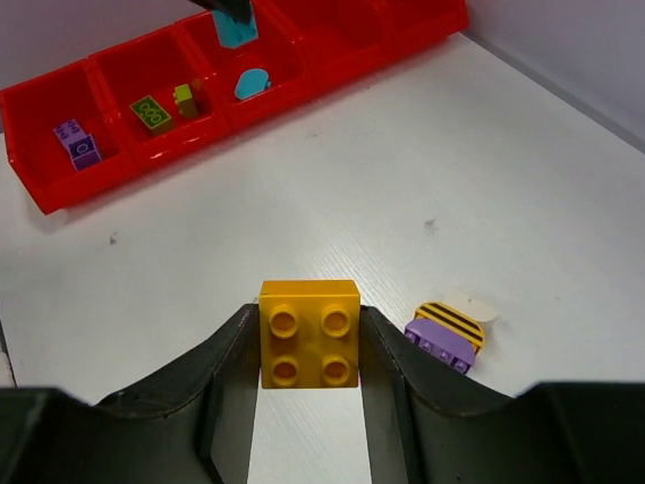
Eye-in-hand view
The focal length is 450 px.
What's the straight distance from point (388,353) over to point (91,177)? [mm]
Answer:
approximately 510 millimetres
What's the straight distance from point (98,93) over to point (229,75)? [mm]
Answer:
approximately 188 millimetres
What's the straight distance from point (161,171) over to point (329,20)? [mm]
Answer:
approximately 349 millimetres
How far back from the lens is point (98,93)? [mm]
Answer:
approximately 525 millimetres
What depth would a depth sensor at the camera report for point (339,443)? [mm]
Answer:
approximately 367 millimetres
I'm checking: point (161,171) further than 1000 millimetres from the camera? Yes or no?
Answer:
no
